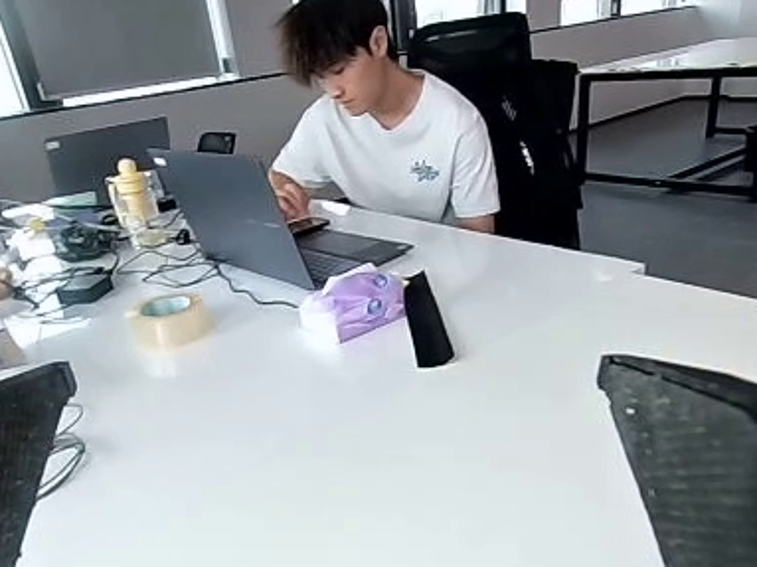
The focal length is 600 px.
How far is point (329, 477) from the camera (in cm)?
56.5
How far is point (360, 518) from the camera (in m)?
0.510
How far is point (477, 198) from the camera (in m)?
1.211
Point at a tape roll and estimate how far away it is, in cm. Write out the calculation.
Position in the image: (167, 321)
Opposite edges: (134, 332), (206, 310)
Apparent span = √((206 - 134)² + (332 - 310)²) = 75 px
Physical span ≈ 10.6 cm
Depth = focal length · physical span / apparent span = 600 · 10.6 / 75 = 84.8 cm
